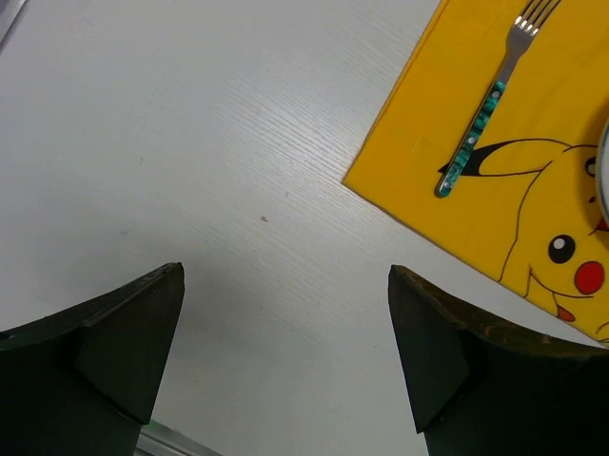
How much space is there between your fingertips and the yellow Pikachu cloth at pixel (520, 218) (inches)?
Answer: 11.9
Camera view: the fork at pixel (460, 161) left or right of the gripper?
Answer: right
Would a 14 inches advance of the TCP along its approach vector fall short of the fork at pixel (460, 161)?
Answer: Nope
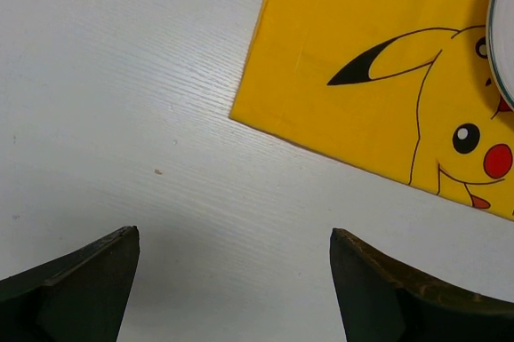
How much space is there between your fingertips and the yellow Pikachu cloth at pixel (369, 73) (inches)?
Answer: 9.3
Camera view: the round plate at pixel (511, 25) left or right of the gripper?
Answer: right
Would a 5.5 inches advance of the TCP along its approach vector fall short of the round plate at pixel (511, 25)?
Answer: Yep
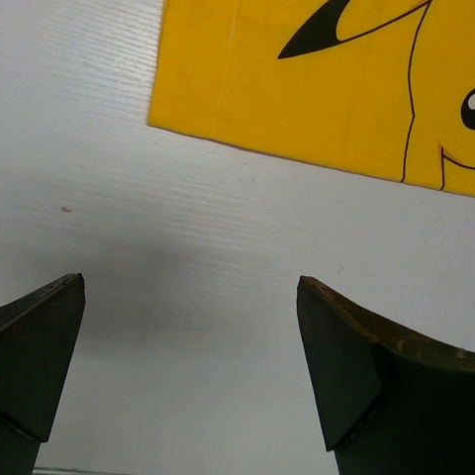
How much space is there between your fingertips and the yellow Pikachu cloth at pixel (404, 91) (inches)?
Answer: 8.3
